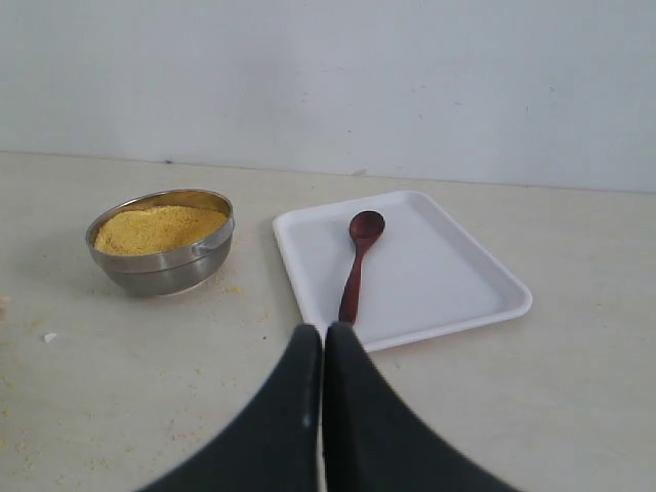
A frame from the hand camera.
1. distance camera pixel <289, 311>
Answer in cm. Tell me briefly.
In camera coordinates, pixel <289, 311> has a depth of 46.3 cm.
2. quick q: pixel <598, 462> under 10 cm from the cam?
No
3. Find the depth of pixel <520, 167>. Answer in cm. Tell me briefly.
Along the camera's viewing axis, pixel <520, 167> is 63.9 cm out.
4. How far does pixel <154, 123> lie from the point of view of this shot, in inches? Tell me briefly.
Along the camera's viewing axis, pixel <154, 123> is 30.8 in out.
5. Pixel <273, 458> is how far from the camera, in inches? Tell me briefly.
Pixel <273, 458> has a depth from the camera of 2.6 in.
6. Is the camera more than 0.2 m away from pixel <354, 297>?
Yes
